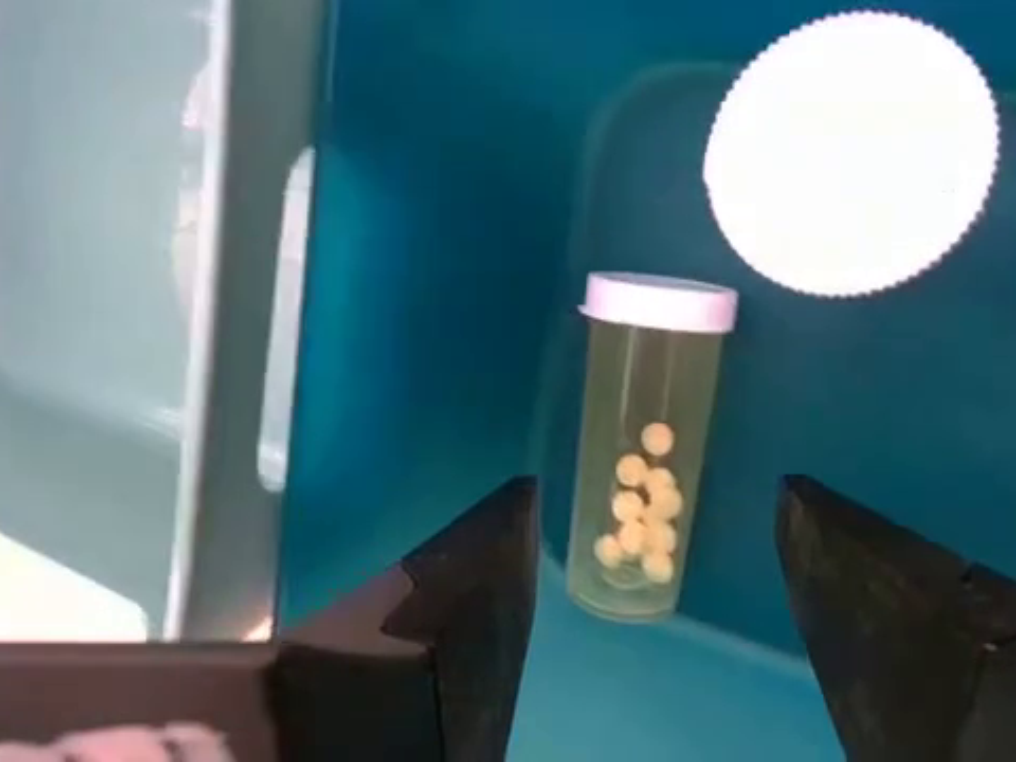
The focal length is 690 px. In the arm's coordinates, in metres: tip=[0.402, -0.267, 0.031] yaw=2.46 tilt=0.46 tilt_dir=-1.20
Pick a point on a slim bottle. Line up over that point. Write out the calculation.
Slim bottle: at (648, 432)
Spot straight below the gripper: (682, 475)
Error right in the image ≈ -0.006 m
Error up in the image ≈ 0.008 m
Image right, in the arm's axes = (cos(yaw), sin(yaw)) = (cos(2.46), sin(2.46)) = (-0.777, 0.630)
Image up, in the arm's axes = (-sin(yaw), cos(yaw)) = (-0.630, -0.777)
Move = error right · image right + error up · image up = -0.006 · (-0.777, 0.630) + 0.008 · (-0.630, -0.777) = (0.000, -0.010) m
Target = tip + move = (0.402, -0.267) + (0.000, -0.010) = (0.402, -0.277) m
Length of the move = √(0.000² + (-0.010)²) = 0.010 m
Already lined up (within 0.02 m)? 0.010 < 0.02, so yes
